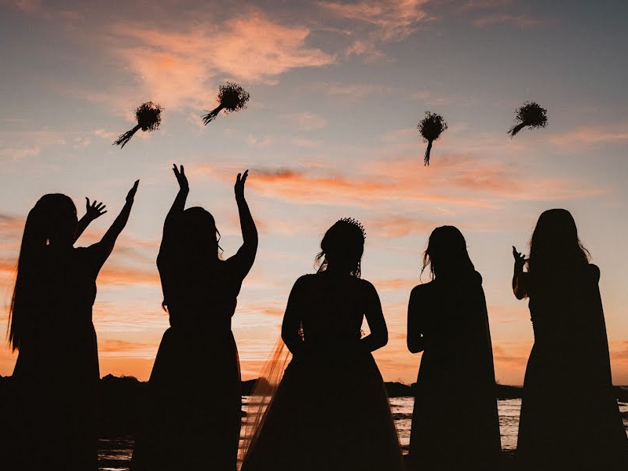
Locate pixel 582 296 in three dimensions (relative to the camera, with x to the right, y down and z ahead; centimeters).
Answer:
(312, 71, 702)

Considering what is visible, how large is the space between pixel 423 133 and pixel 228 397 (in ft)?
14.0

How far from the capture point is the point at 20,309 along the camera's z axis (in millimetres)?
5529

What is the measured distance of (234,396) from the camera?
204 inches

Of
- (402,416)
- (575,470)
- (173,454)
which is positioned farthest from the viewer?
(402,416)

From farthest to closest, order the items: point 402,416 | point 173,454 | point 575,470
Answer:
1. point 402,416
2. point 575,470
3. point 173,454

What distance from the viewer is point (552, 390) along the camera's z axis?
7.03 meters

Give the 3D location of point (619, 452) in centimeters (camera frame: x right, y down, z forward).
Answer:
(344, 244, 680)

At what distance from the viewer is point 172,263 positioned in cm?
516

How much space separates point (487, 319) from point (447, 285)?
0.67 meters

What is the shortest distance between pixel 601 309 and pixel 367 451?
3432mm

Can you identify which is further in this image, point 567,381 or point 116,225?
point 567,381

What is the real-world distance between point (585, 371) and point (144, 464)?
493 cm

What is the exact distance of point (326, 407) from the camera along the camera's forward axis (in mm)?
5761

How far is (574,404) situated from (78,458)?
17.5ft

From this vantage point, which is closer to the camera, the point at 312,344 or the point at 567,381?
the point at 312,344

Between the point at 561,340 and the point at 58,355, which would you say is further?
the point at 561,340

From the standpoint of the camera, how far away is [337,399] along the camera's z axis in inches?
226

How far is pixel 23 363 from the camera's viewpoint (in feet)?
18.2

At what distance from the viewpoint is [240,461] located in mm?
7089

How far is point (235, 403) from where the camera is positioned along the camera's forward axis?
5.19 m

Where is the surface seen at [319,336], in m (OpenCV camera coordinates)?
(0.05, 0.95, 5.73)

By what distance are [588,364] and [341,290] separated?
3318 millimetres
